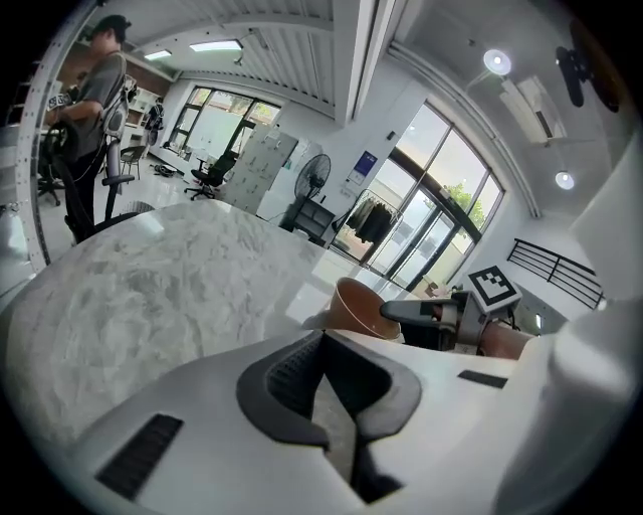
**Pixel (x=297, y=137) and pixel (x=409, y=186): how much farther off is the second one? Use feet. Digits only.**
1.4

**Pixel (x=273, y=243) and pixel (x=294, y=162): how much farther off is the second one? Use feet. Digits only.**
7.2

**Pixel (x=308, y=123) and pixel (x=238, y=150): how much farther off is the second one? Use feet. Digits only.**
2.0

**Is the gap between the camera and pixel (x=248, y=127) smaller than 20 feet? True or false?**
True.

